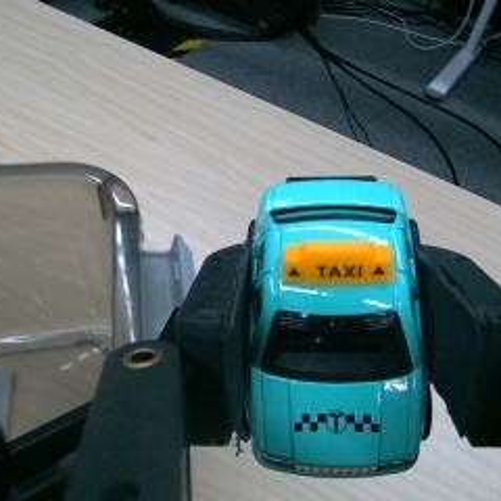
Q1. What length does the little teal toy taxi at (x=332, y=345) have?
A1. 6.1 centimetres

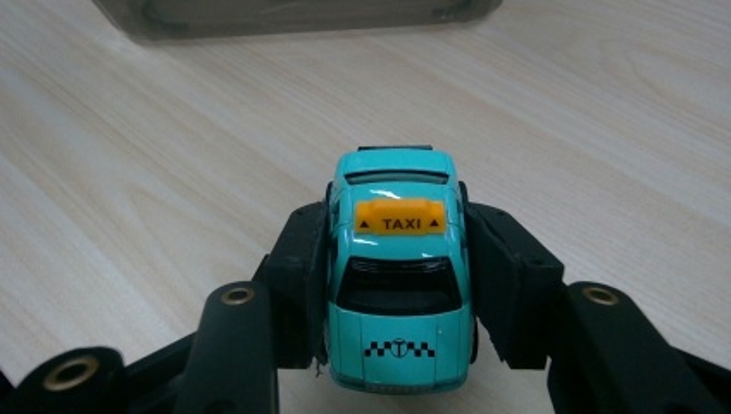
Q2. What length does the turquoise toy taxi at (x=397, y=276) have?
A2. 5.9 centimetres

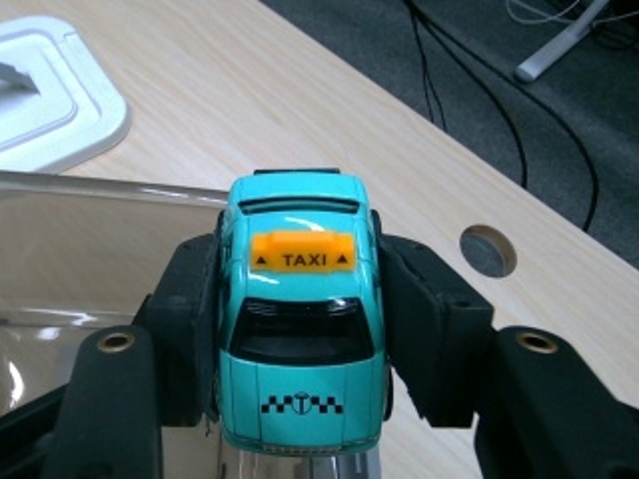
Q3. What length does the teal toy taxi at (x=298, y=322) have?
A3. 6.0 centimetres

